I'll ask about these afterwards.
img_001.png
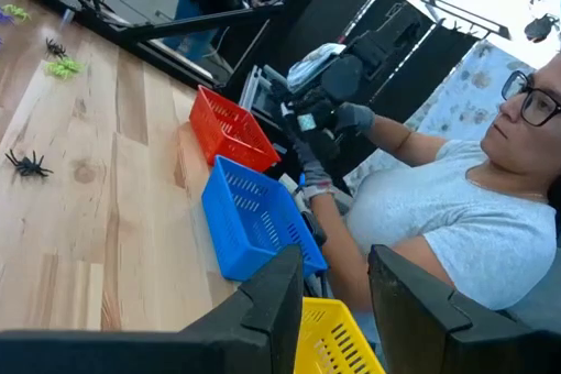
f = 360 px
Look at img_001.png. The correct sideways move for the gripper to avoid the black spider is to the right.
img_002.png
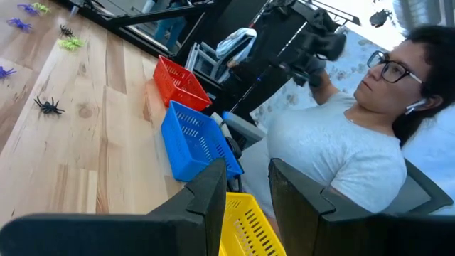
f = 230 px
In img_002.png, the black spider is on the left.
